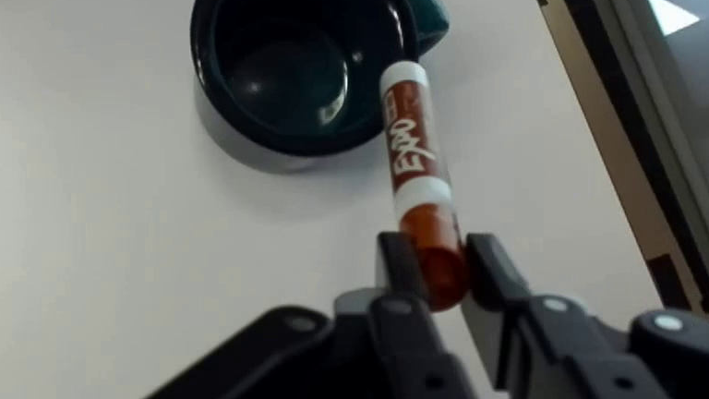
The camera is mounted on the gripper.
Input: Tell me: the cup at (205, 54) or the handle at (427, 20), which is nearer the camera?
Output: The cup.
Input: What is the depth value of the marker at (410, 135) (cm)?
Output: 19.7 cm.
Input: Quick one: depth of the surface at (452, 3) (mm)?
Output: 419 mm.
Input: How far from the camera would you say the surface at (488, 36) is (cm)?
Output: 42.3 cm.
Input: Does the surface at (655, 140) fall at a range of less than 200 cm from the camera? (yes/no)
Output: Yes.
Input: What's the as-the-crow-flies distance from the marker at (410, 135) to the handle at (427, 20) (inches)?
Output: 6.6 in.
